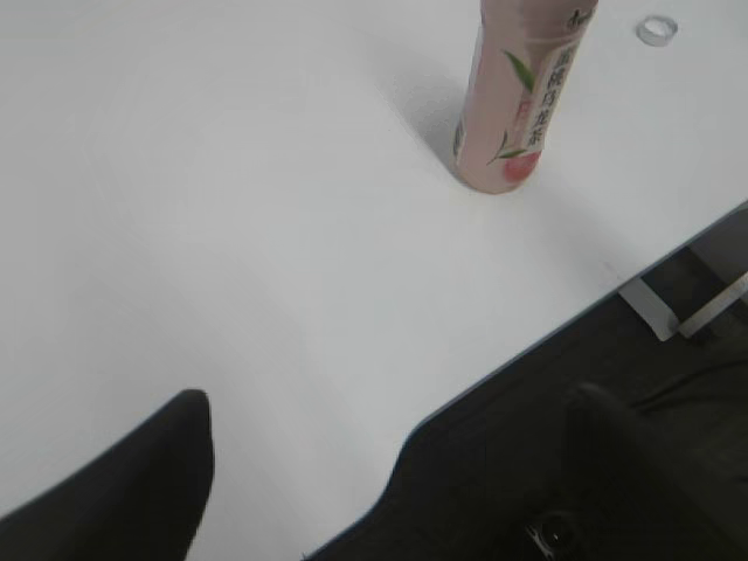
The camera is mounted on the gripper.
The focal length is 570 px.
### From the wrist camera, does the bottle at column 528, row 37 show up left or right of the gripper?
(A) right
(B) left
A

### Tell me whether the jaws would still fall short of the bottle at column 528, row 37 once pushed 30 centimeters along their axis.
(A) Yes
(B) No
B

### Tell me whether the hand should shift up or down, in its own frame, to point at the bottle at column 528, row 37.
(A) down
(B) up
B

